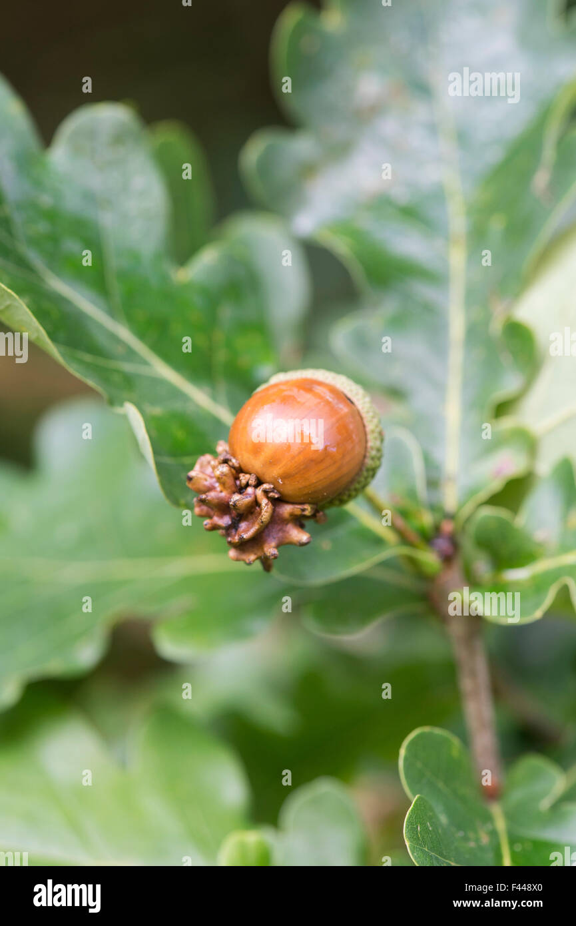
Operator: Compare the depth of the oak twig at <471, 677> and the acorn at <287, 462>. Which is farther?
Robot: the oak twig
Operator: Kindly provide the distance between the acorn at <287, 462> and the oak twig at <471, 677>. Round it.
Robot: about 6 cm
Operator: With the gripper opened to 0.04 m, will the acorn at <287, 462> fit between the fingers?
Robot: yes
